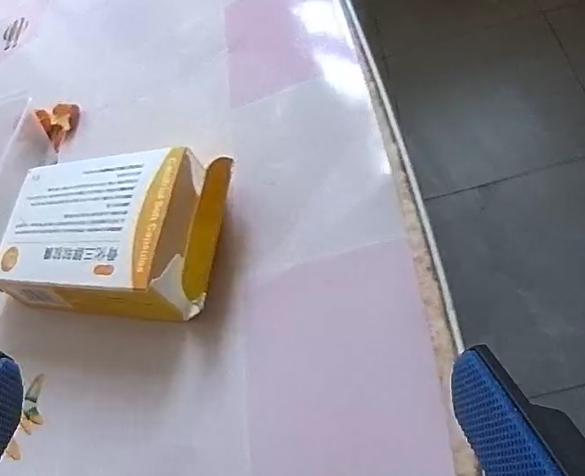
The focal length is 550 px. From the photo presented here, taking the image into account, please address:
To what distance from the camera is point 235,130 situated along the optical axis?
27.4 cm

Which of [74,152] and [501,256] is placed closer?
[74,152]

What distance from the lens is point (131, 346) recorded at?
0.238 metres

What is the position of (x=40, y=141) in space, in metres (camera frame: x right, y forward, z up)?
(-0.175, 0.344, 0.066)

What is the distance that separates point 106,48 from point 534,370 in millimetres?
564

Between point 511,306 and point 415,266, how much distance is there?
48.7 centimetres

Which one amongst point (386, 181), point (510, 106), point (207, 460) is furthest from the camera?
point (510, 106)

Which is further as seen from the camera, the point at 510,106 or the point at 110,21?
the point at 510,106

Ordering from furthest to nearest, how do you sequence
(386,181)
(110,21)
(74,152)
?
(110,21)
(74,152)
(386,181)

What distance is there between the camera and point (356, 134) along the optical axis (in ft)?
0.796

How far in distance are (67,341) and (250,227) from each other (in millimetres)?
112

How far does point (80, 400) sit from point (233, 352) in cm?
8.4

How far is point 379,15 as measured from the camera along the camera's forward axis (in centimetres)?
93.4

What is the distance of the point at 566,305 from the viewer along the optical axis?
60.1 centimetres

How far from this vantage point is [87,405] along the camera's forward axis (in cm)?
23.3

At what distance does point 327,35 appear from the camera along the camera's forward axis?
280 millimetres

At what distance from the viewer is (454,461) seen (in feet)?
0.547

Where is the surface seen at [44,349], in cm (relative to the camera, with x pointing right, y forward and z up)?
(-12.8, 26.0, -6.0)

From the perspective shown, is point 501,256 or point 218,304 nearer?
point 218,304

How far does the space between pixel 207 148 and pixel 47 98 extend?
180 millimetres

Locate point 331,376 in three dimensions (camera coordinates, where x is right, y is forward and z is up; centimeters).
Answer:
(1.5, 19.7, -5.2)

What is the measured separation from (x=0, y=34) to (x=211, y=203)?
16.52 inches

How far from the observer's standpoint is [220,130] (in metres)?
0.278
